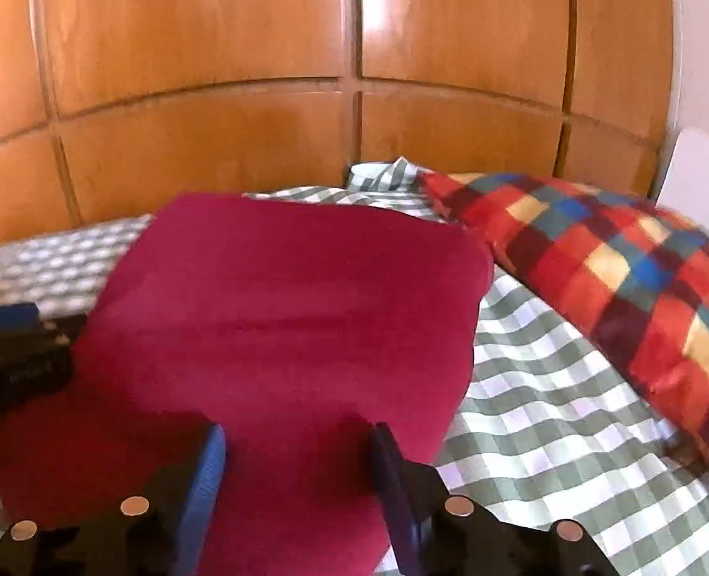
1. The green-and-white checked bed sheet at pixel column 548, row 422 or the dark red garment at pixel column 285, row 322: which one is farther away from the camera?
The green-and-white checked bed sheet.
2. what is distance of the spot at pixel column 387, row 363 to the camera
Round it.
Around 15 cm.
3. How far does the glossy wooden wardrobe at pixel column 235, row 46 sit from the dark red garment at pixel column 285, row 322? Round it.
Around 40 cm.
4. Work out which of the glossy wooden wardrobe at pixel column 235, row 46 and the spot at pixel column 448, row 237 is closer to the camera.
The spot at pixel column 448, row 237.
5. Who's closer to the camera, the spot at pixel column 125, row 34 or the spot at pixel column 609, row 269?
The spot at pixel column 609, row 269.
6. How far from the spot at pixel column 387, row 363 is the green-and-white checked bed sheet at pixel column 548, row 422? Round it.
Around 12 cm.
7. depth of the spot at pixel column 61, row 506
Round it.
Around 9 cm.
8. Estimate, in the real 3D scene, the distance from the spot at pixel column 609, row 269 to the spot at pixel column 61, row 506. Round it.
Around 35 cm.
